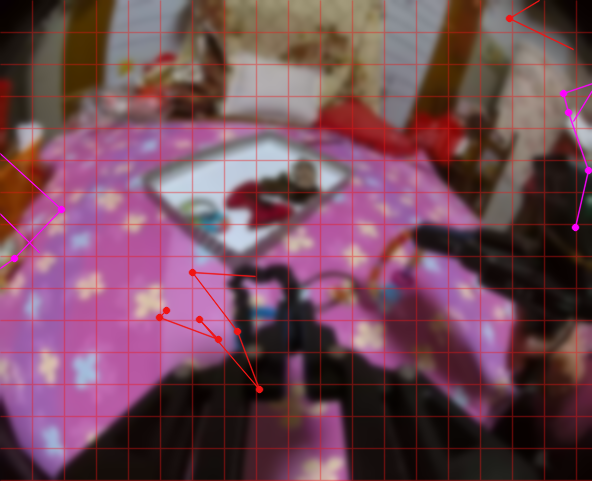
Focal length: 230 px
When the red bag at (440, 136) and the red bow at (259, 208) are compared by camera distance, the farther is the red bag.
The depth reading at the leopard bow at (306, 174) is 32.6 centimeters.
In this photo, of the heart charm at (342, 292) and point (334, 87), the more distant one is point (334, 87).
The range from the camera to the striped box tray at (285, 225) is 27.5 centimeters.
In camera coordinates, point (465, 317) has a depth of 27.3 centimeters.
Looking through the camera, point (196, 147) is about 44.4 centimeters away.
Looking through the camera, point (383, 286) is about 28.3 centimeters away.
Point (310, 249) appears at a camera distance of 30.0 centimeters.
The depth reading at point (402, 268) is 31.6 centimeters.
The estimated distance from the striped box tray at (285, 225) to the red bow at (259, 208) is 5.4 centimeters.
